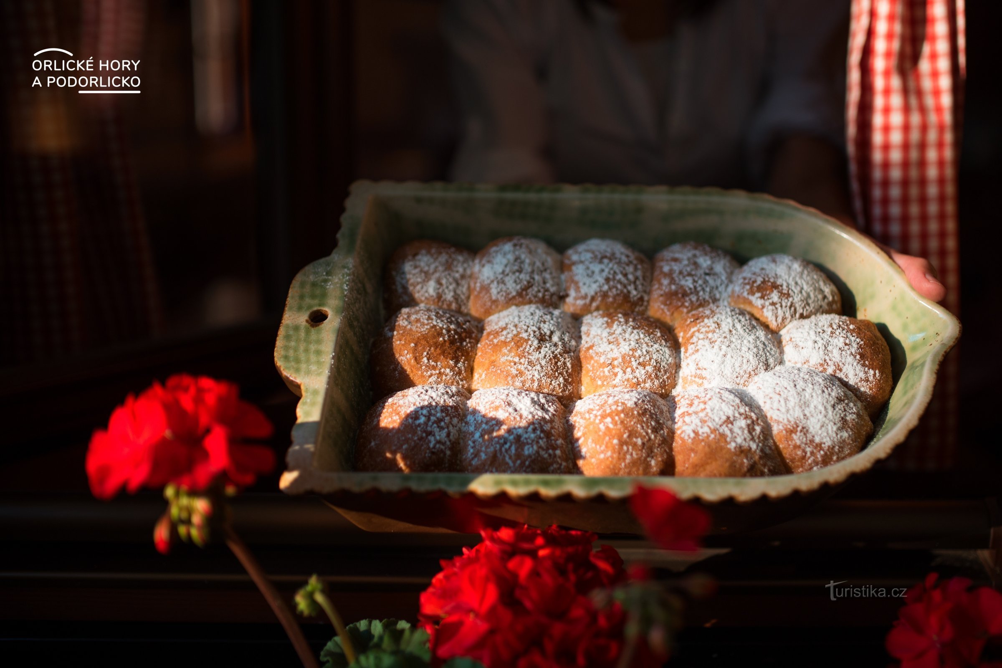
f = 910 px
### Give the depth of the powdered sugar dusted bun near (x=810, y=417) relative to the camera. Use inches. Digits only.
22

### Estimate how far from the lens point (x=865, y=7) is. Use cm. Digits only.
82

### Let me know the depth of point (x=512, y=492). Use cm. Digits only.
47

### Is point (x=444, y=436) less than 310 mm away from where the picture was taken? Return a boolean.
False

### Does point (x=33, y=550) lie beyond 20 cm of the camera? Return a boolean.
True

